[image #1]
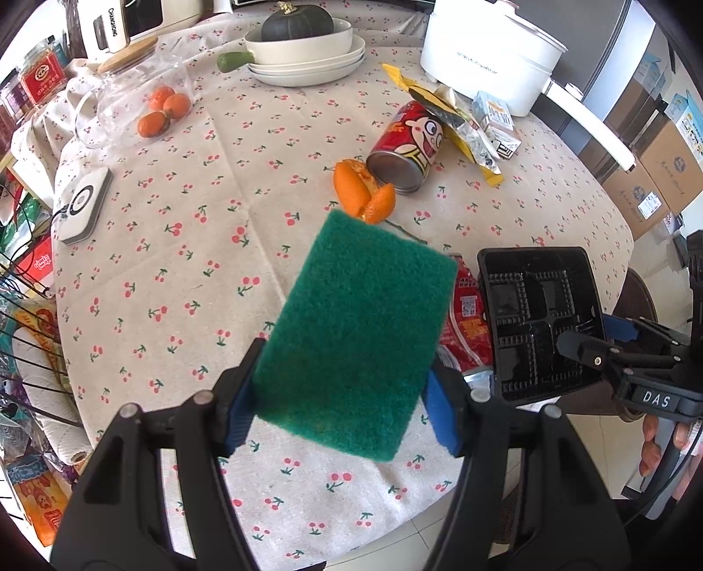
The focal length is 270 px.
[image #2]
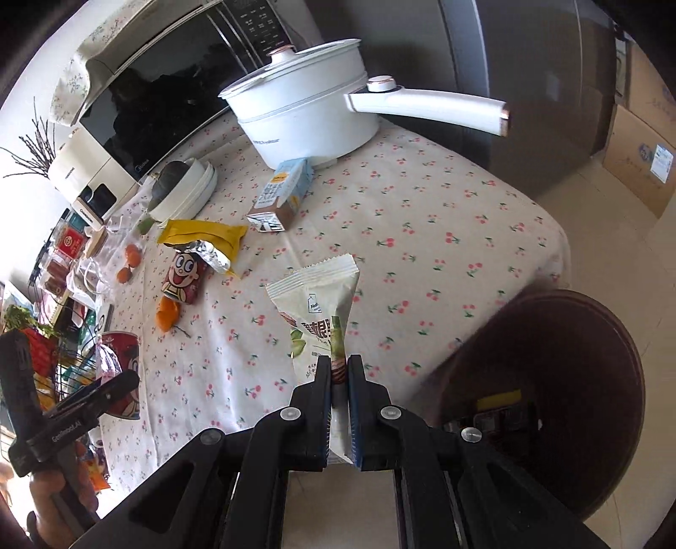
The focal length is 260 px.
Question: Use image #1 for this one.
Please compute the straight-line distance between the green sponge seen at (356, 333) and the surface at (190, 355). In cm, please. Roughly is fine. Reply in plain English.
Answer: About 13 cm, straight-line.

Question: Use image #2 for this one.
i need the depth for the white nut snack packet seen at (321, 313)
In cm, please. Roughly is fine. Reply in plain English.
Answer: About 12 cm.

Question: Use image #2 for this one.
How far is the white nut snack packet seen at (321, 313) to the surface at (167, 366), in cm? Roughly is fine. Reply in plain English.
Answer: It comes to 30 cm.

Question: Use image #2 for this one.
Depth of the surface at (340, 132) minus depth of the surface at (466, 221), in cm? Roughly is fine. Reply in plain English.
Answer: By about 8 cm.

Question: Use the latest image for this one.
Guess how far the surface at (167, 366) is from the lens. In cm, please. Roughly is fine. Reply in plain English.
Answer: Close to 29 cm.

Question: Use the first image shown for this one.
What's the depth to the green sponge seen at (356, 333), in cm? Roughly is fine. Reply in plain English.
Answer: Maybe 9 cm.

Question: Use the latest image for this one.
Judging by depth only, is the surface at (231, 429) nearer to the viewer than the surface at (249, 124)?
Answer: Yes

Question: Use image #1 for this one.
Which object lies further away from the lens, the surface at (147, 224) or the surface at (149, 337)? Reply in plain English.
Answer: The farther one is the surface at (147, 224).

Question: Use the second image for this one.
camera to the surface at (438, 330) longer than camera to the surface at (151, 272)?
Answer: No

